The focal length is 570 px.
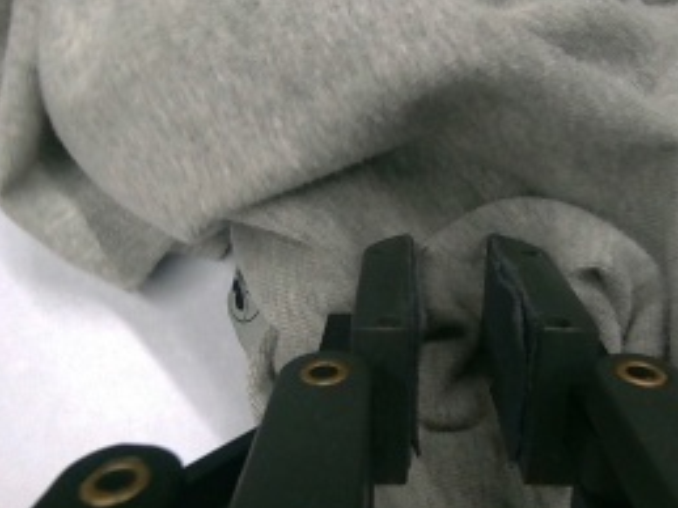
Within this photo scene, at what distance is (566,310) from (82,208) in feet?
0.363

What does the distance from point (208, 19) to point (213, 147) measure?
2.1 cm

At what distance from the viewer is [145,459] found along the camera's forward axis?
62mm

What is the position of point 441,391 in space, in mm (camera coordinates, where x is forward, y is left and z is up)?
(96, -18, -24)

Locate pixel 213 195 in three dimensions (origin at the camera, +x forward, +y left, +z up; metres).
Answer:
(0.102, 0.021, 0.010)

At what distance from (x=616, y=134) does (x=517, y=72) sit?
2.0 cm

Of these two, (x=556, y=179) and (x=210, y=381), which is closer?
(x=556, y=179)

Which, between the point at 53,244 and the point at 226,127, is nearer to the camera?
the point at 226,127

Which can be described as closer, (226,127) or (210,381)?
(226,127)

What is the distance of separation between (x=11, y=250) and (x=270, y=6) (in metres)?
0.118

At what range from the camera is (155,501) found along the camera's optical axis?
5.7 cm

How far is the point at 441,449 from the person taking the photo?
94 millimetres

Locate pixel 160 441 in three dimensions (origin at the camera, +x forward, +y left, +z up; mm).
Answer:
(137, 41, -44)

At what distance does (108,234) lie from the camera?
5.34 inches

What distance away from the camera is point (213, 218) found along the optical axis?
4.11 inches

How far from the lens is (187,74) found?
0.100 meters

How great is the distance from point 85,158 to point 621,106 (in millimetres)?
99

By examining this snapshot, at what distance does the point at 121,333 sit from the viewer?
0.152 metres

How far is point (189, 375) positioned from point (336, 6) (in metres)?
0.094

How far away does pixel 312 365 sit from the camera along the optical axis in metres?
0.072

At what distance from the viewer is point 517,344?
0.078m
